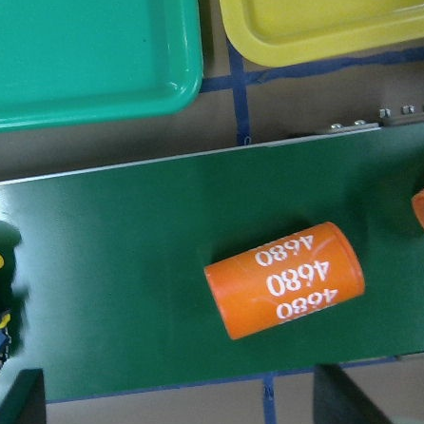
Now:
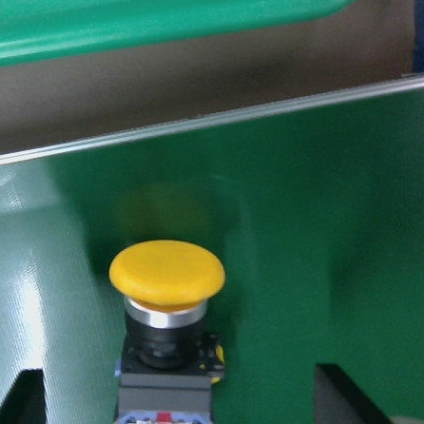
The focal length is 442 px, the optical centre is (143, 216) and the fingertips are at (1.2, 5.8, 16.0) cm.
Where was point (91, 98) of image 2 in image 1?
[38, 155]
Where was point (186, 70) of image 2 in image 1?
[98, 141]
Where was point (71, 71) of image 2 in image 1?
[26, 139]
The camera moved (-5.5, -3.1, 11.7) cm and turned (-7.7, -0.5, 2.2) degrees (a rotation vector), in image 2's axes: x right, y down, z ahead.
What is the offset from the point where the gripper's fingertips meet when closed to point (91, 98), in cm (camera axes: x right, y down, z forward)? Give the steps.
Same point in image 1: (38, 155)
Lens distortion: small
With the camera's turn undone = (38, 155) rotated by (7.7, 0.5, -2.2) degrees = (36, 97)
Disparity in x = 36 − 91 = -55 px
Pixels from centre = 36 − 143 = -107 px
Depth = (focal length × move right − pixels from centre × move ahead) / disparity = (442 × (-5.5) − (-107) × 11.7) / (-55) = (-2431 − (-1251.9)) / (-55) = -1179.1 / (-55) = 21.4 cm
Right of the camera = (x − centre x) × depth / focal length = (91 − 143) × 21.4 / 442 = -2.5 cm
Down from the camera = (y − centre y) × depth / focal length = (98 − 216) × 21.4 / 442 = -5.7 cm
From the fingertips = (right, down, depth) − fingertips = (-2.5, -5.7, 21.4) − (1.2, 5.8, 16.0) = (-3.7, -11.5, 5.4) cm
Between the fingers? no
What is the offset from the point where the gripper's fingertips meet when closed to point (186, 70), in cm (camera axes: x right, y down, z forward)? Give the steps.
Same point in image 1: (98, 141)
Lens distortion: small
With the camera's turn undone = (98, 141) rotated by (7.7, 0.5, -2.2) degrees = (96, 80)
Disparity in x = 96 − 186 = -90 px
Pixels from centre = 96 − 143 = -47 px
Depth = (focal length × move right − pixels from centre × move ahead) / disparity = (442 × (-5.5) − (-47) × 11.7) / (-90) = (-2431 − (-549.9)) / (-90) = -1881.1 / (-90) = 20.9 cm
Right of the camera = (x − centre x) × depth / focal length = (186 − 143) × 20.9 / 442 = 2.0 cm
Down from the camera = (y − centre y) × depth / focal length = (70 − 216) × 20.9 / 442 = -6.9 cm
From the fingertips = (right, down, depth) − fingertips = (2.0, -6.9, 20.9) − (1.2, 5.8, 16.0) = (0.8, -12.7, 4.9) cm
Between the fingers? no
